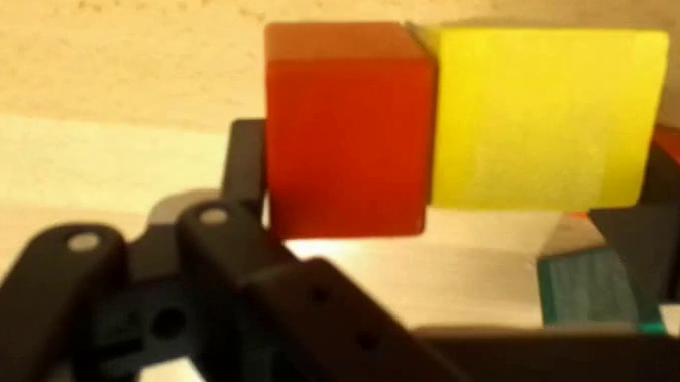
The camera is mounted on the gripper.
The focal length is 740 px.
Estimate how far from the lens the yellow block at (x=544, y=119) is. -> 0.134 meters from the camera.
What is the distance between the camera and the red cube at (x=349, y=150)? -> About 0.135 meters.
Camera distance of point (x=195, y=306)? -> 0.117 meters.
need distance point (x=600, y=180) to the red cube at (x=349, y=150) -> roughly 0.047 meters
